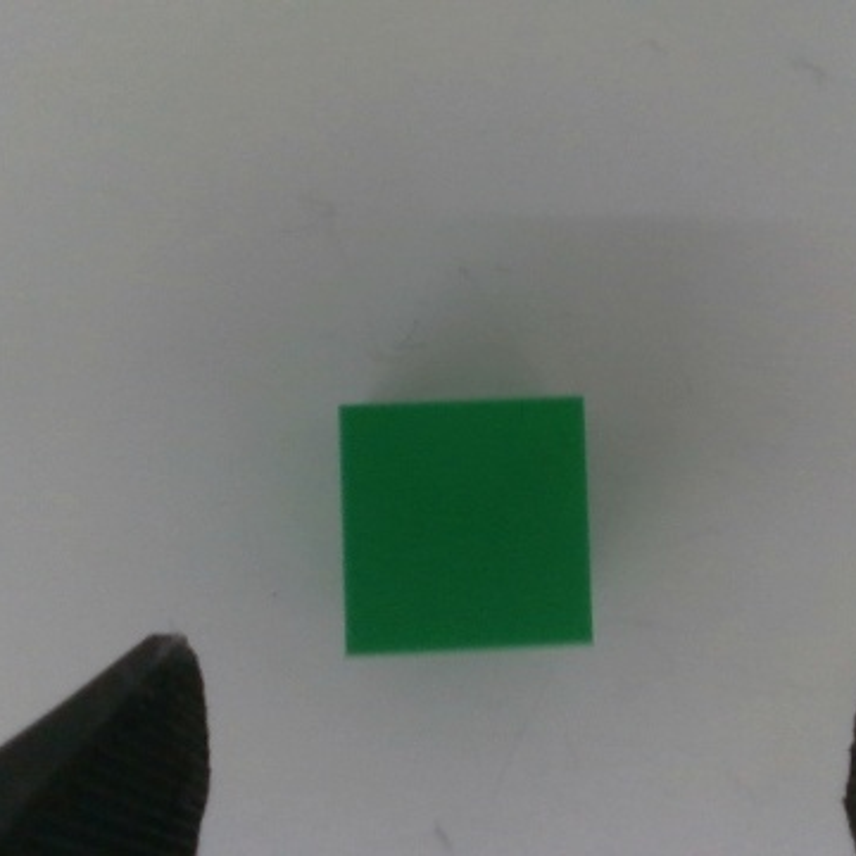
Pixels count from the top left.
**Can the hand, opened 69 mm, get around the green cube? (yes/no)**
Yes.

